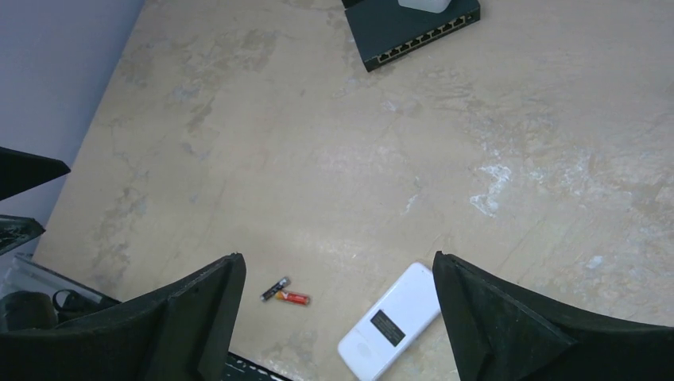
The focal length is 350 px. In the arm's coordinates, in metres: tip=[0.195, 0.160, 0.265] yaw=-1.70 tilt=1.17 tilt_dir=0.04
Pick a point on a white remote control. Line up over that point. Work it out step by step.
White remote control: at (405, 309)
Spot straight below the gripper: (430, 289)
Gap right in the image ≈ -0.024 m
Gap up in the image ≈ -0.021 m
Image right, in the arm's axes = (cos(yaw), sin(yaw)) = (cos(-1.70), sin(-1.70)) = (-0.129, -0.992)
Image up, in the arm's axes = (-sin(yaw), cos(yaw)) = (0.992, -0.129)
Move = gap right × image right + gap up × image up = -0.024 × (-0.129, -0.992) + (-0.021) × (0.992, -0.129) = (-0.018, 0.027) m
Target = tip + move = (0.195, 0.160) + (-0.018, 0.027) = (0.177, 0.187) m
Length of the move = √((-0.018)² + 0.027²) = 0.032 m
Lined up before moving (within 0.02 m)? 0.032 ≥ 0.02, so no
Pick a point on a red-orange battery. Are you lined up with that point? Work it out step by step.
Red-orange battery: at (296, 298)
Spot straight below the gripper: (430, 289)
Gap right in the image ≈ -0.157 m
Gap up in the image ≈ -0.006 m
Image right, in the arm's axes = (cos(yaw), sin(yaw)) = (cos(-1.70), sin(-1.70)) = (-0.129, -0.992)
Image up, in the arm's axes = (-sin(yaw), cos(yaw)) = (0.992, -0.129)
Move = gap right × image right + gap up × image up = -0.157 × (-0.129, -0.992) + (-0.006) × (0.992, -0.129) = (0.014, 0.157) m
Target = tip + move = (0.195, 0.160) + (0.014, 0.157) = (0.209, 0.317) m
Length of the move = √(0.014² + 0.157²) = 0.158 m
Lined up (within 0.02 m)? 0.158 ≥ 0.02, so no
